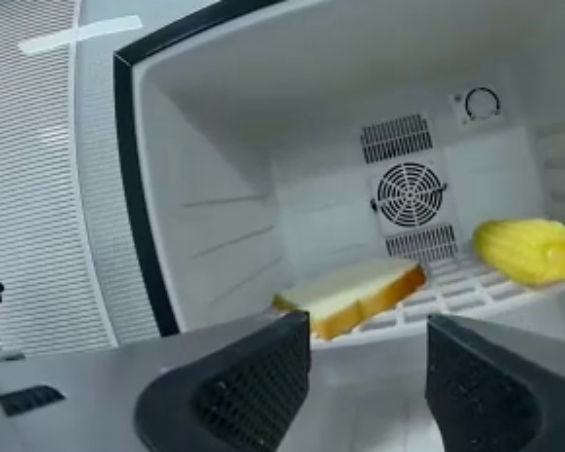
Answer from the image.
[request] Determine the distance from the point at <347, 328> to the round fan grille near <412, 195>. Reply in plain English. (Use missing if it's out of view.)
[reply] Measured point to point, the point at <347, 328> and the round fan grille near <412, 195> are 0.188 m apart.
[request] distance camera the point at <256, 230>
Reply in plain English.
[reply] The distance from the camera to the point at <256, 230> is 0.341 m.
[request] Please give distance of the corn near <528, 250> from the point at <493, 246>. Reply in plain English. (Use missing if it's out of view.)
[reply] Measured point to point, the corn near <528, 250> and the point at <493, 246> are 0.058 m apart.
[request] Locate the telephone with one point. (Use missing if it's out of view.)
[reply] missing
